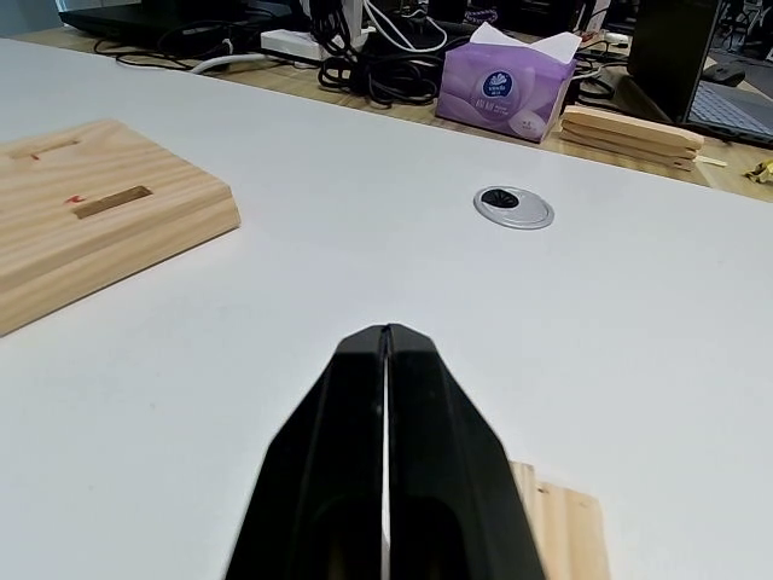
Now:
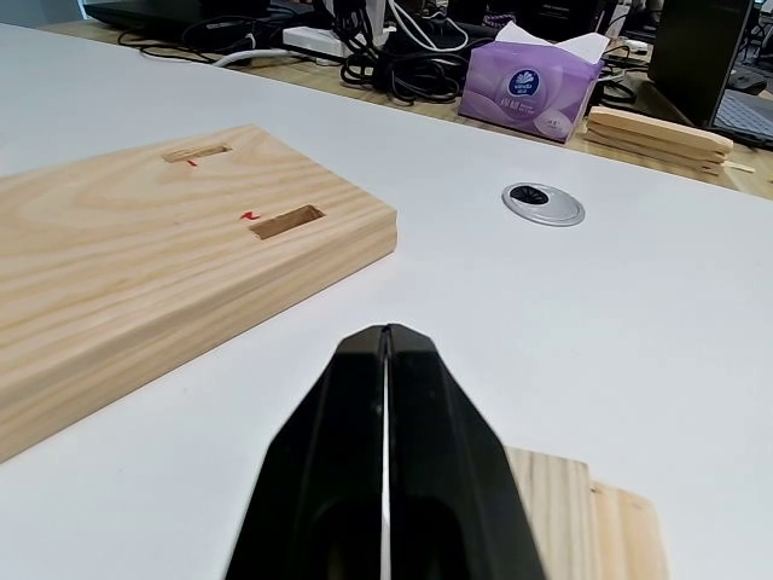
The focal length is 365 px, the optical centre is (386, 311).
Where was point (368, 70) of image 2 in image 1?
[346, 73]
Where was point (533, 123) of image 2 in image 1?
[508, 124]
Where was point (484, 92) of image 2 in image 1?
[460, 94]
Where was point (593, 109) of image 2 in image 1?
[567, 108]
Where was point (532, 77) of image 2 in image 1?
[505, 79]
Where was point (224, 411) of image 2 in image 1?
[189, 426]
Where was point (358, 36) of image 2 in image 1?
[335, 39]
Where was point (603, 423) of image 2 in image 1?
[557, 424]
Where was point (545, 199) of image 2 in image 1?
[515, 203]
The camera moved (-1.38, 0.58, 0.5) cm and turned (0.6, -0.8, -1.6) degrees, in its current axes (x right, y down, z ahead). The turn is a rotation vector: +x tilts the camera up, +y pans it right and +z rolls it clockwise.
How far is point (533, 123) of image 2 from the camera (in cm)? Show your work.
Match in image 1: (508, 124)
Lens distortion: small
Without the rotation = (508, 124) rotated by (-0.6, 0.8, 1.6) degrees = (518, 131)
Disparity in x = 518 − 533 = -15 px
Pixels from centre = 518 − 386 = 132 px
Depth = (focal length × move right − pixels from centre × move ahead) ÷ disparity = (365 × (-1.38) − 132 × 0.5) ÷ (-15) = (-503.7 − 66) ÷ (-15) = -569.7 ÷ (-15) = 38.0 cm
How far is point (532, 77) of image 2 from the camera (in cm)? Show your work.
Match in image 1: (505, 79)
Lens distortion: small
Without the rotation = (505, 79) rotated by (-0.6, 0.8, 1.6) degrees = (516, 87)
Disparity in x = 516 − 532 = -16 px
Pixels from centre = 516 − 386 = 130 px
Depth = (focal length × move right − pixels from centre × move ahead) ÷ disparity = (365 × (-1.38) − 130 × 0.5) ÷ (-16) = (-503.7 − 65) ÷ (-16) = -568.7 ÷ (-16) = 35.5 cm
